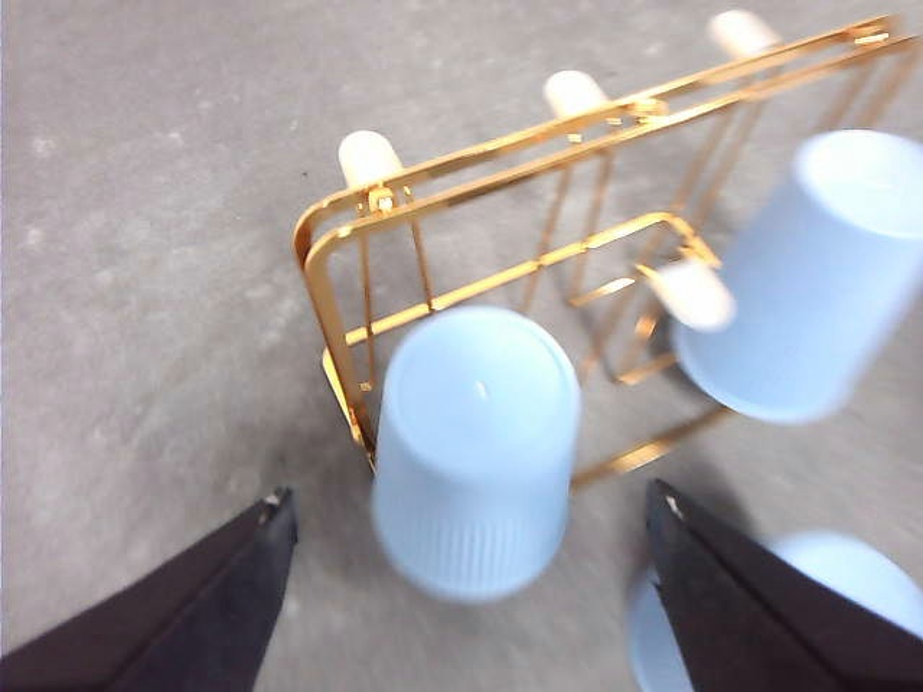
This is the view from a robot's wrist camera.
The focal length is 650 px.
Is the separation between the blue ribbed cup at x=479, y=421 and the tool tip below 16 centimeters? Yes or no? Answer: Yes
